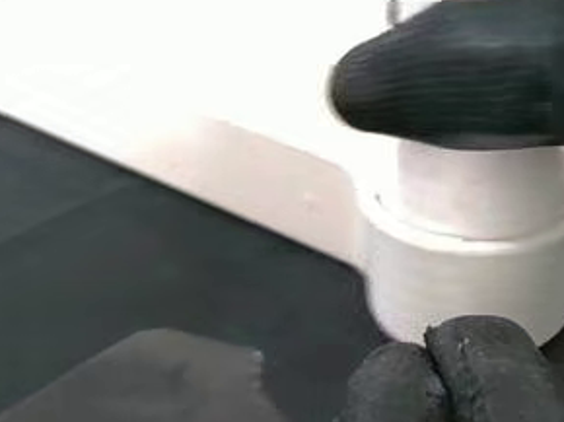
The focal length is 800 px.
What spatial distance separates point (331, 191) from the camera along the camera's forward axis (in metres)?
0.194

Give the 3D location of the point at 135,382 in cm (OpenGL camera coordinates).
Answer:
(-3.3, -3.9, -18.2)

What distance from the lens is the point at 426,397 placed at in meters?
0.074

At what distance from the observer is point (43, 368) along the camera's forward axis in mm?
190

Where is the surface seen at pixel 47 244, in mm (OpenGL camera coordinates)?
(-67, -10, -239)

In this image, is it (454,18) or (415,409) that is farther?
(454,18)

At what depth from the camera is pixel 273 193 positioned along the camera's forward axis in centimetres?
21.2

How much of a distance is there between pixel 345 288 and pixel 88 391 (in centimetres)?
6.8

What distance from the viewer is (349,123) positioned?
142 mm

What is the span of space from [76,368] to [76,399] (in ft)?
0.037

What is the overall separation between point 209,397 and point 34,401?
0.039m

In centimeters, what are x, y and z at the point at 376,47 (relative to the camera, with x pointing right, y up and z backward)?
(1.6, 2.7, -13.4)

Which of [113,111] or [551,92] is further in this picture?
[113,111]

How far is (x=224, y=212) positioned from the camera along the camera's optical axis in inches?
9.65

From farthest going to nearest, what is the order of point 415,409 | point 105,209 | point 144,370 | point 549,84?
1. point 105,209
2. point 144,370
3. point 549,84
4. point 415,409

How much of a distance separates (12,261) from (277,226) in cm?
7.6

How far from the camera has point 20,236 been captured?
245 mm

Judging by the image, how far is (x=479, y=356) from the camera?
3.11 inches

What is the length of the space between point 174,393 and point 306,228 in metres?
0.057

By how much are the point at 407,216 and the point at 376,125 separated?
1.00 inches

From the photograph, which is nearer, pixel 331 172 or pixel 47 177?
pixel 331 172

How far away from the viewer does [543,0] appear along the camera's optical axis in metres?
0.117

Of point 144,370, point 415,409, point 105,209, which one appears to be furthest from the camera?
point 105,209
